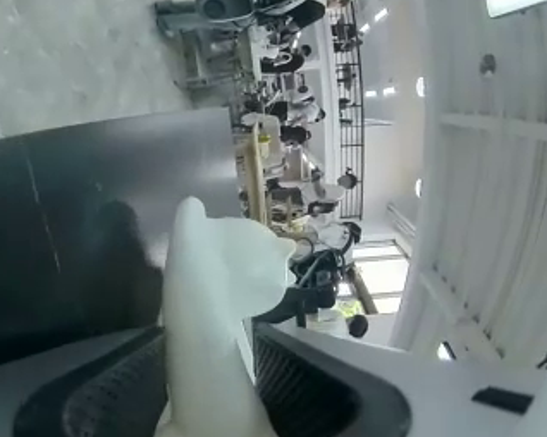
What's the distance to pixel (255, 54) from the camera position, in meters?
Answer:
2.111 m
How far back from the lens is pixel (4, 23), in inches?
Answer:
17.0 in
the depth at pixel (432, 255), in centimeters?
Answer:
325.6 cm
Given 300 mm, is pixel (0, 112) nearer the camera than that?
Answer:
no
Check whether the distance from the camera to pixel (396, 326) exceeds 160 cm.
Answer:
yes
